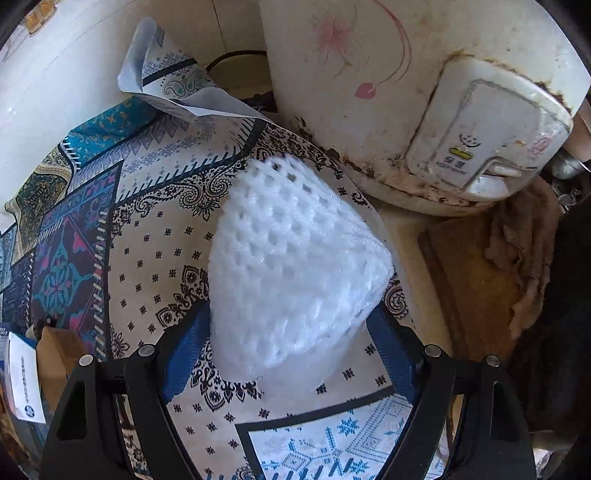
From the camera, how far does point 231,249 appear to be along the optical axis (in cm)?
9.3

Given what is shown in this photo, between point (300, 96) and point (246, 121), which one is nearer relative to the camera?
point (300, 96)

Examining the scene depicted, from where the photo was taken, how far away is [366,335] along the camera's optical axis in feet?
0.429

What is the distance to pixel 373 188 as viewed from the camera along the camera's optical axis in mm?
135

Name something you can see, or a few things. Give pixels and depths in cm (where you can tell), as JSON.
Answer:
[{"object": "brownish rag", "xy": [520, 251]}, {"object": "grubby white rice cooker", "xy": [425, 97], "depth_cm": 6.7}, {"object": "cardboard box", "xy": [55, 355]}, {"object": "white foam fruit net", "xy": [294, 274]}]

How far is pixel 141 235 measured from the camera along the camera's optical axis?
166mm

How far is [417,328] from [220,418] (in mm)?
143

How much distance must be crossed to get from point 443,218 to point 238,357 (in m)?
0.161

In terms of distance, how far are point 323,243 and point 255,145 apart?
0.118 meters

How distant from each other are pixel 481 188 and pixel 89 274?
0.311 metres

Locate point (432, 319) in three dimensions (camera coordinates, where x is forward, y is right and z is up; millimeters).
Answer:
(130, 93, -53)

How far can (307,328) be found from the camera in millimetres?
81

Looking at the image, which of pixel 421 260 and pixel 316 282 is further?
pixel 421 260

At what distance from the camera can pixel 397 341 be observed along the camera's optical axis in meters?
0.076

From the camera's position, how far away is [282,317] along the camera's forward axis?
8.2cm

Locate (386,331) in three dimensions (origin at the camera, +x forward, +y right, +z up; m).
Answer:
(0.086, 0.038, -0.038)

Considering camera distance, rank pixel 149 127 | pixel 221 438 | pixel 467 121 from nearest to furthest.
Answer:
pixel 467 121 → pixel 221 438 → pixel 149 127

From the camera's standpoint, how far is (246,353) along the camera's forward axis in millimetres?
83
